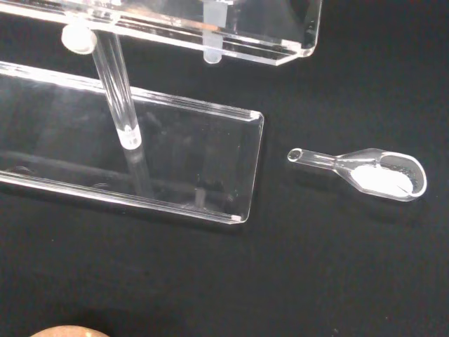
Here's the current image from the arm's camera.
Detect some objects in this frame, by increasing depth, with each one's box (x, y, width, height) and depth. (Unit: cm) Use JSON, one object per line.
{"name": "white powder", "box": [351, 165, 62, 32], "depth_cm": 33.3}
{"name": "clear glass flask", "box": [288, 148, 139, 53], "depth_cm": 33.3}
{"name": "clear acrylic rack", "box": [0, 0, 321, 224], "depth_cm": 33.4}

